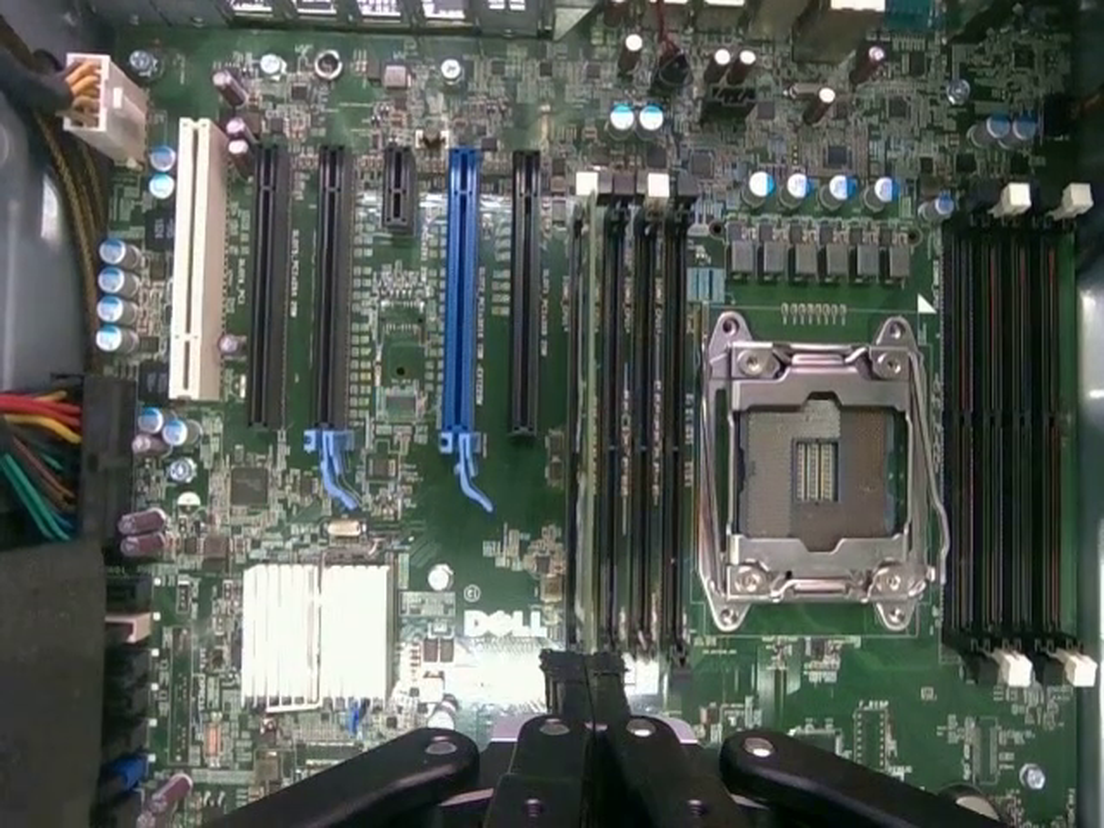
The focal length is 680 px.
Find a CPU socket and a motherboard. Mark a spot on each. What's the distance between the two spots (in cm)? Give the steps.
CPU socket: pixel (818, 492), depth: about 22.5 cm
Motherboard: pixel (642, 335), depth: about 22.6 cm
Offset across the image: about 7.8 cm
Depth offset = 22.6 - 22.5 = 0.1 cm
Total distance = sqrt(offset across the image^2 + depth offset^2) = sqrt(7.8^2 + 0.1^2) = 7.8 cm
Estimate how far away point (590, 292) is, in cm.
22.5
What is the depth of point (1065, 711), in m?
0.229
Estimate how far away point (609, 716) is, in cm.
11.4
